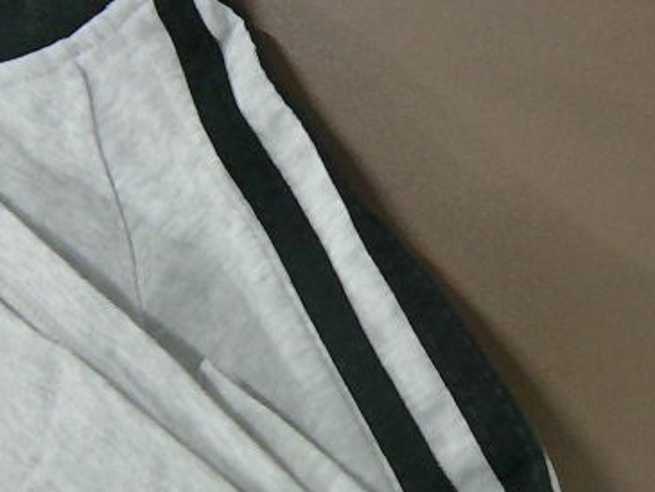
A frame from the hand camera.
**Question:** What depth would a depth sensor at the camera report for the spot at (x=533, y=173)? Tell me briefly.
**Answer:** 19.5 cm or so.

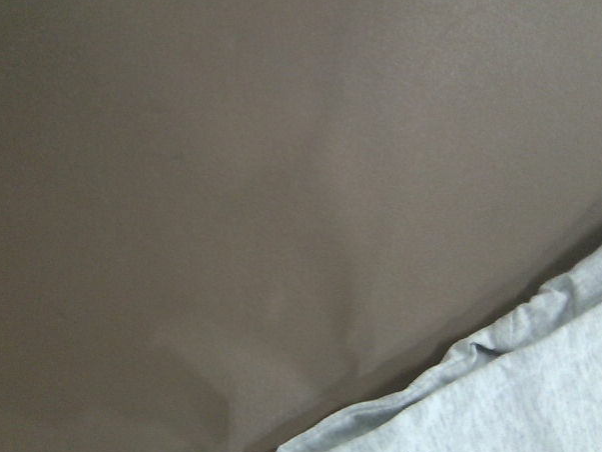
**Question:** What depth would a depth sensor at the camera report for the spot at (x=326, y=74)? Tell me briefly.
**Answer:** 16.2 cm or so.

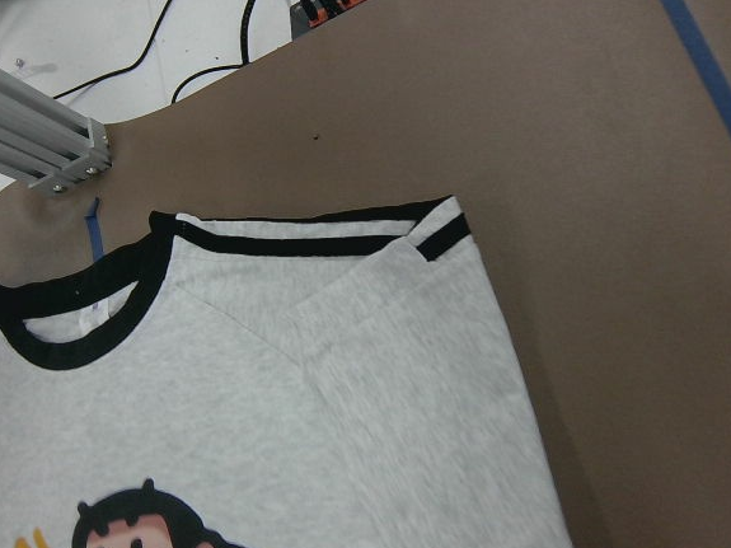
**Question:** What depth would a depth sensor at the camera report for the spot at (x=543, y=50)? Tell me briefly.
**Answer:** 33.9 cm or so.

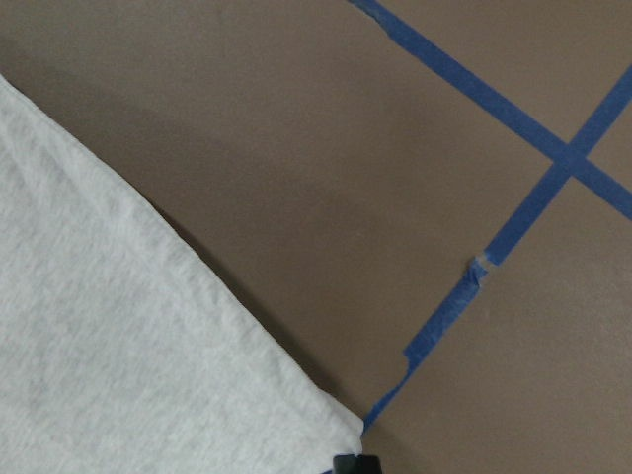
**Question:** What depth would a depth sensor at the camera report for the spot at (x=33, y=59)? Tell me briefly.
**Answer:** 22.8 cm or so.

